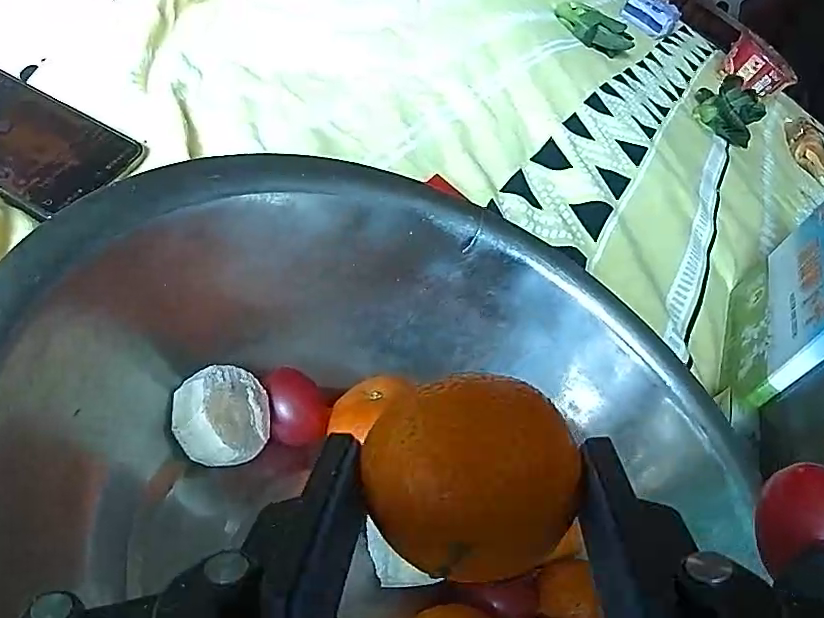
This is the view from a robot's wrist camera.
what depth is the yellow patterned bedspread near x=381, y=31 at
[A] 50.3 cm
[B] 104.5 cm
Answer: [A]
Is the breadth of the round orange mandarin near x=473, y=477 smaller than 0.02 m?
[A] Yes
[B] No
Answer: [B]
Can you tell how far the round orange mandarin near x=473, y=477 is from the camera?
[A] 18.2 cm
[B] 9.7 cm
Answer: [B]
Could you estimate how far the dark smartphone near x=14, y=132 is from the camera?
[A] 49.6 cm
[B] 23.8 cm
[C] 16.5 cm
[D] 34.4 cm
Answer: [B]
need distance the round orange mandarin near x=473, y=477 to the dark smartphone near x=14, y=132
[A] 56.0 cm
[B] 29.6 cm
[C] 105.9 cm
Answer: [B]
